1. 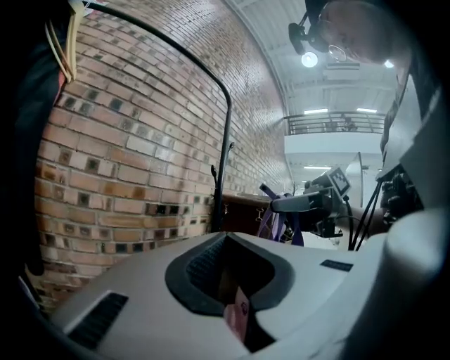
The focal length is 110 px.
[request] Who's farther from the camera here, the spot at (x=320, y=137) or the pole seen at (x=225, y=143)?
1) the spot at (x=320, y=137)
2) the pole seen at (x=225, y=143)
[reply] 1
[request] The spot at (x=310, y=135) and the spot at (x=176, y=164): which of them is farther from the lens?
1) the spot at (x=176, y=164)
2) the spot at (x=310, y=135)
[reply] 2
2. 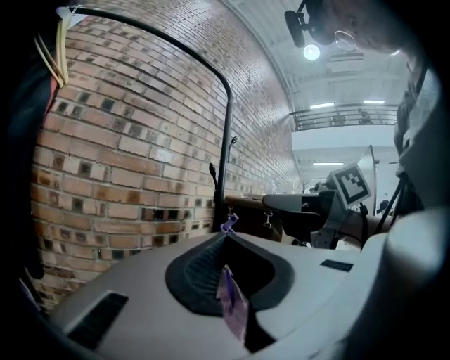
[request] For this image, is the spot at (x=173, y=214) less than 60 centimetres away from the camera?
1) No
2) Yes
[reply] 2
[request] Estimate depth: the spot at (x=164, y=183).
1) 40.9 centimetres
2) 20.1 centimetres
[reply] 1
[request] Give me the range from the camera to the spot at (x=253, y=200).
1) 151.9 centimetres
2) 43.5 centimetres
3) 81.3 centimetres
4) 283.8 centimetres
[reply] 2
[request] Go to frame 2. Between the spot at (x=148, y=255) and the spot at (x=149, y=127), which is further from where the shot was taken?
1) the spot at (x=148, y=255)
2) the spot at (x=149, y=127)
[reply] 2
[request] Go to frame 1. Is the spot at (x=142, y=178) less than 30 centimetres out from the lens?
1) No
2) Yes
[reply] 1
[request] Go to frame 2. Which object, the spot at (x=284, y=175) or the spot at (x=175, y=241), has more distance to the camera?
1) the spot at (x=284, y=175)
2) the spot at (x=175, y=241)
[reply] 1
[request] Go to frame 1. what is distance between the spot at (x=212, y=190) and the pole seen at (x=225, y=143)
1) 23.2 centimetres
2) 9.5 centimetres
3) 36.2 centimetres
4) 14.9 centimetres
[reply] 3
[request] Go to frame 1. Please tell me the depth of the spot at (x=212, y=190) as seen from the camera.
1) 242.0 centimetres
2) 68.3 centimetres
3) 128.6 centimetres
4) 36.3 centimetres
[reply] 2
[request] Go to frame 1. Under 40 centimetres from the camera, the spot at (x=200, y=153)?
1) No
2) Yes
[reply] 1
